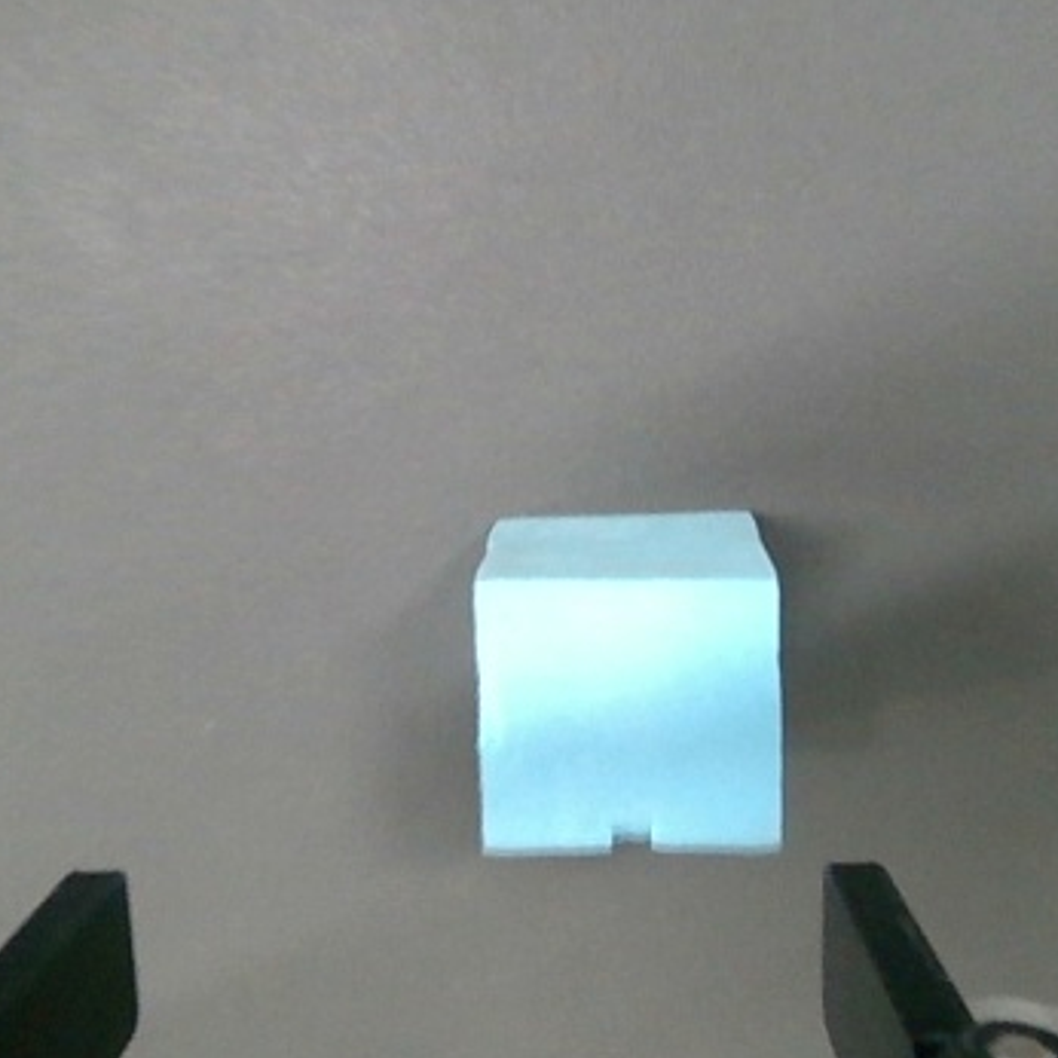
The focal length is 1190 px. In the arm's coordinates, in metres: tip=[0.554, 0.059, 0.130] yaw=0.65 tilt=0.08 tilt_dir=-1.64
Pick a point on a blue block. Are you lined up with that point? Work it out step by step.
Blue block: at (631, 686)
Going straight down, the gripper lands at: (522, 766)
Offset right in the image ≈ 0.021 m
Offset up in the image ≈ 0.016 m
Image right, in the arm's axes = (cos(yaw), sin(yaw)) = (cos(0.65), sin(0.65)) = (0.796, 0.605)
Image up, in the arm's axes = (-sin(yaw), cos(yaw)) = (-0.605, 0.796)
Move = offset right * image right + offset up * image up = 0.021 * (0.796, 0.605) + 0.016 * (-0.605, 0.796) = (0.007, 0.025) m
Target = tip + move = (0.554, 0.059) + (0.007, 0.025) = (0.561, 0.084) m
Length of the move = sqrt(0.007^2 + 0.025^2) = 0.026 m
Lined up (within 0.02 m)? 0.026 >= 0.02, so no
